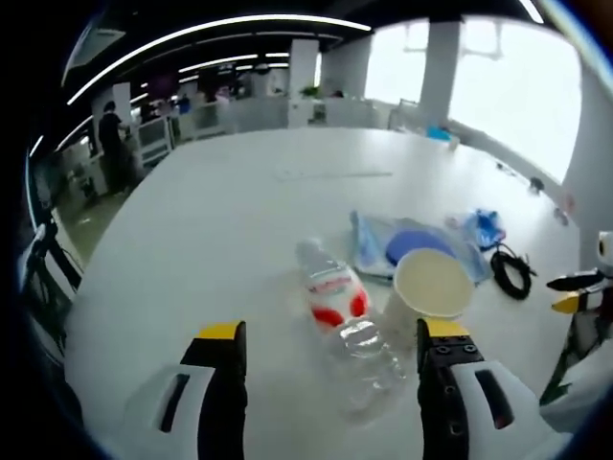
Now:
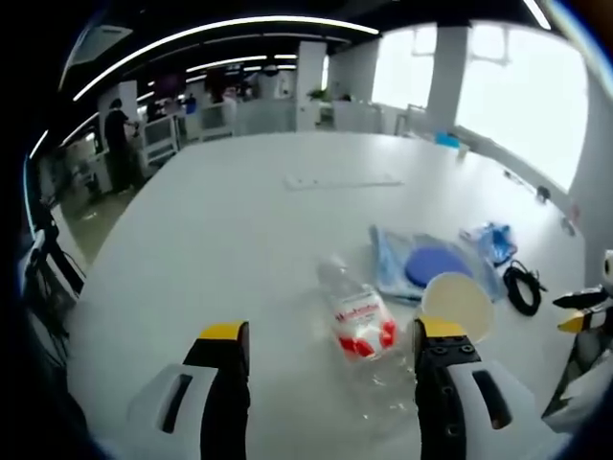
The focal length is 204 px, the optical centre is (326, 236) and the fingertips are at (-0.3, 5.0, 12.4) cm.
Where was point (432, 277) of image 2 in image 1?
[404, 254]
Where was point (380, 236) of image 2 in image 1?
[361, 220]
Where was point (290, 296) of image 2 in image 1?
[273, 277]
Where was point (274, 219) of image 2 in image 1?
[262, 209]
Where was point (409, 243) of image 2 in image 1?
[392, 228]
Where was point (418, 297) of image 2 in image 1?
[393, 276]
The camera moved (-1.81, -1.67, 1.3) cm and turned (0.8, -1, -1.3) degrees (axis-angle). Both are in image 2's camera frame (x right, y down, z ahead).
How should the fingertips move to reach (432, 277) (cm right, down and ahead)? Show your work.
In image 1: (404, 254)
Lens distortion: too large to triangulate
Estimated depth ≈ 23.5 cm
Right of the camera ≈ 13.7 cm
Down from the camera ≈ 5.3 cm
From the fingertips = (right, down, depth) − fingertips = (13.7, 5.3, 23.5) − (-0.3, 5.0, 12.4) = (14.0, 0.3, 11.1) cm
Between the fingers? no
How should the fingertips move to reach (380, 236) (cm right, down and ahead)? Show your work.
In image 1: (361, 220)
Lens distortion: too large to triangulate
Estimated depth ≈ 26.8 cm
Right of the camera ≈ 7.3 cm
Down from the camera ≈ 0.0 cm
From the fingertips = (right, down, depth) − fingertips = (7.3, 0.0, 26.8) − (-0.3, 5.0, 12.4) = (7.6, -5.0, 14.4) cm
Between the fingers? no
